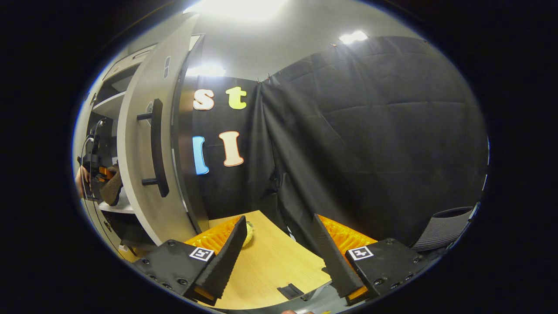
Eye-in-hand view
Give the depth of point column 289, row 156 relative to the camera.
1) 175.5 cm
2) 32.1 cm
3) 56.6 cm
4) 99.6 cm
4
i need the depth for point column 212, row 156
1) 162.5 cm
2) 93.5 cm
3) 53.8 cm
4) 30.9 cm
2
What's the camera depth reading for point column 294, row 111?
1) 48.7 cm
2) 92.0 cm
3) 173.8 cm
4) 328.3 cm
2
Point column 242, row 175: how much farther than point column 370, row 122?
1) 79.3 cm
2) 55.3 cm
2
